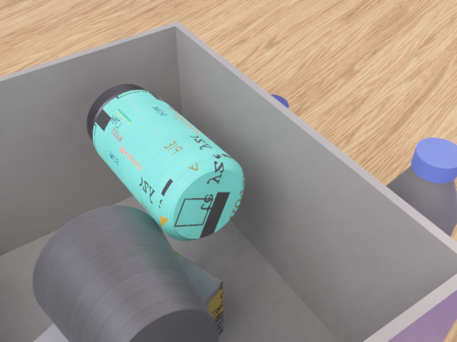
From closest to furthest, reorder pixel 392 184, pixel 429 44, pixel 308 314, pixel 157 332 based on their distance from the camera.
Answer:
pixel 157 332 < pixel 392 184 < pixel 308 314 < pixel 429 44

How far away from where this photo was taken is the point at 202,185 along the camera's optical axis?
308mm

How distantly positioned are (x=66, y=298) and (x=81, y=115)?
0.20 meters

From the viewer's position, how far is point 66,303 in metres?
0.27

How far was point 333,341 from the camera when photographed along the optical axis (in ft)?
1.32

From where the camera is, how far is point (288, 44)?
0.73 meters

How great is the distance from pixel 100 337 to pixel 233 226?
0.820ft

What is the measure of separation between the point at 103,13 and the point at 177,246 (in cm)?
47.9

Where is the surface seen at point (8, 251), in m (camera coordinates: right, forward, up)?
(-0.198, 0.462, -0.072)

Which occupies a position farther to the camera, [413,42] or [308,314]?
[413,42]

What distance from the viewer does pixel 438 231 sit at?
0.874 feet

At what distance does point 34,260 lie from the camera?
0.46 meters

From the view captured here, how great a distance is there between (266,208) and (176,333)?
181mm

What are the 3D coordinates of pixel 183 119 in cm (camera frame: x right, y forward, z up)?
(-3.1, 35.5, 3.6)

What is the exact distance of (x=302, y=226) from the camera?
37.7 centimetres

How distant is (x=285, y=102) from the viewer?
422 millimetres

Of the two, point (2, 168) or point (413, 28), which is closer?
point (2, 168)

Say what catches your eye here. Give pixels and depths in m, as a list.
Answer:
- jar (166, 162): 0.311 m
